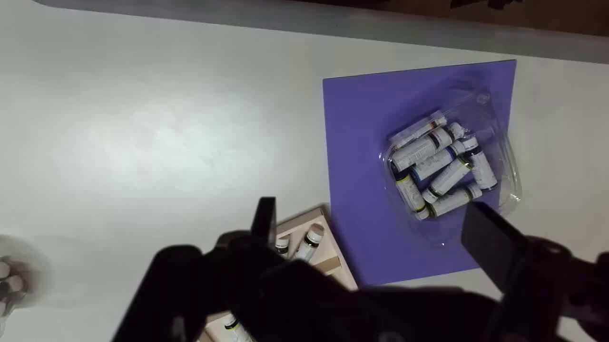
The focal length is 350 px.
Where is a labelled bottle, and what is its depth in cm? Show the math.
Position in the image: (421, 148)
Edge pixels: (393, 164), (461, 126)
Size in the image = √((461 − 393)² + (164 − 126)²) = 78 px
Real size ≈ 10.2 cm
Distance = focal length × real size / size in the image = 350 × 10.2 / 78 = 45.8 cm
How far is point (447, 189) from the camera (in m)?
0.481
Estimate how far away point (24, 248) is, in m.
0.467
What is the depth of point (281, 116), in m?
0.448
